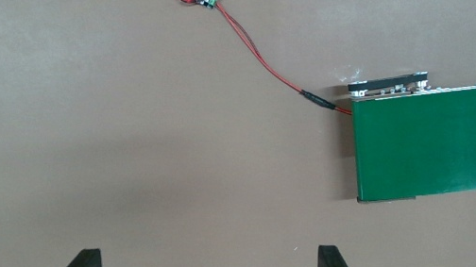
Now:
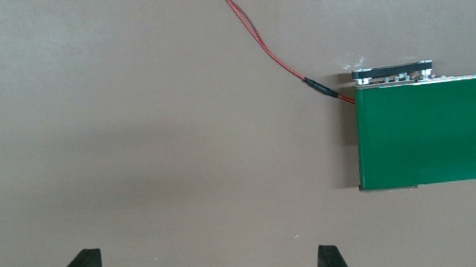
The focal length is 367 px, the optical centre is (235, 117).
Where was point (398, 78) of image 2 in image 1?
[394, 90]
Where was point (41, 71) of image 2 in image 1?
[40, 85]
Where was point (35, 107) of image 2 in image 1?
[34, 120]
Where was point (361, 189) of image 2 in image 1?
[359, 200]
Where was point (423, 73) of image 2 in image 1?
[419, 84]
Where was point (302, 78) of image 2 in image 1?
[299, 91]
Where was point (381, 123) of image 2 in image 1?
[377, 134]
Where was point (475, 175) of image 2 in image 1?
[473, 185]
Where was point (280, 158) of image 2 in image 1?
[279, 170]
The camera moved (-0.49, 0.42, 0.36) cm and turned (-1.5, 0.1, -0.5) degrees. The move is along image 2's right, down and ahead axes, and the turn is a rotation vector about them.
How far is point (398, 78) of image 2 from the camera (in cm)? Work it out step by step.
Match in image 1: (394, 90)
Lens distortion: small
Corrected for the turn = (394, 90) rotated by (1.5, -0.1, 0.5) degrees = (394, 82)
Shift in x = 394 - 398 = -4 px, too small to triangulate
Depth: about 51.6 cm
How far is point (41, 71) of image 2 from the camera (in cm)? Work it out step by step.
Match in image 1: (40, 85)
Lens distortion: small
Corrected for the turn = (40, 85) rotated by (1.5, -0.1, 0.5) degrees = (39, 74)
Shift in y = 74 - 71 = 3 px, too small to triangulate
Depth: about 58.6 cm
